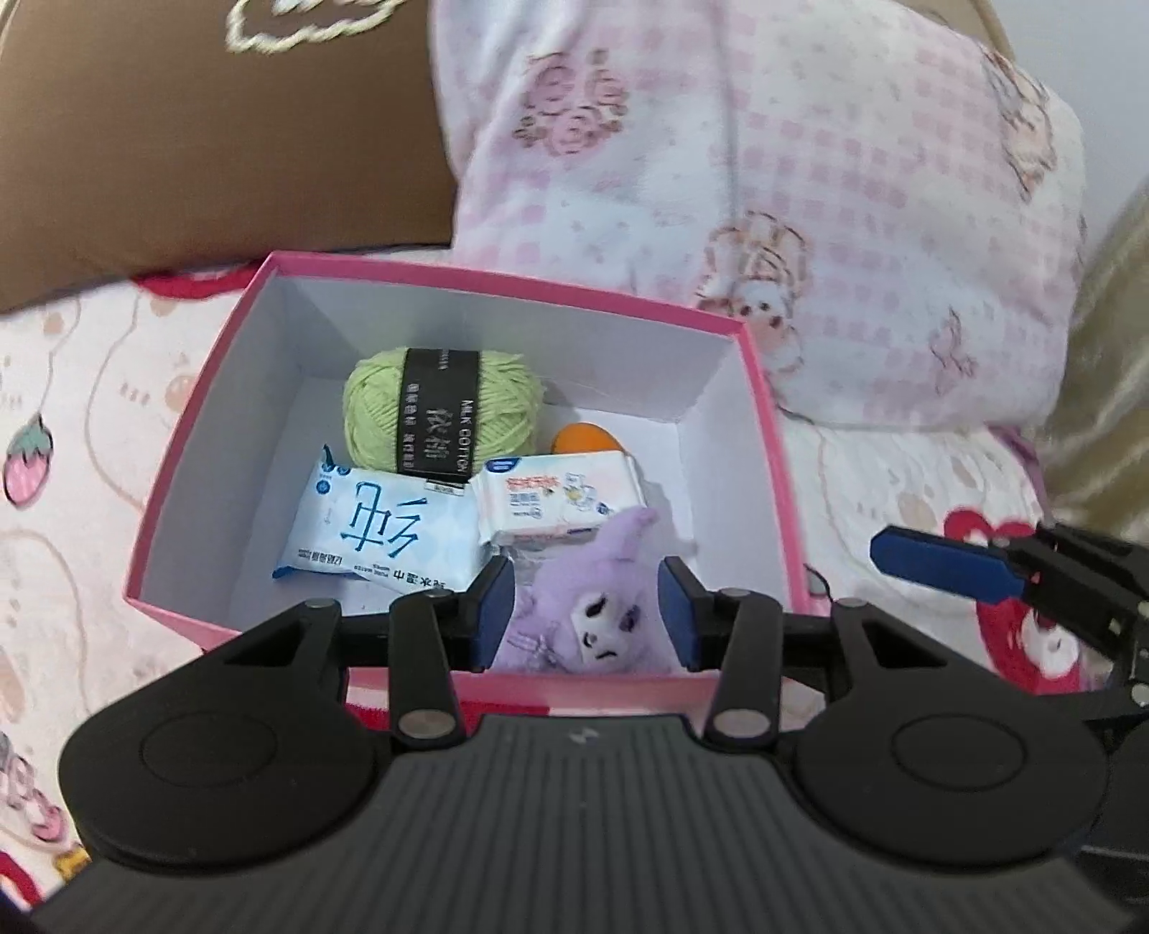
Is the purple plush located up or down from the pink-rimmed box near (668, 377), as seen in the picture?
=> Down
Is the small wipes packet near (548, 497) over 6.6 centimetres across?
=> Nope
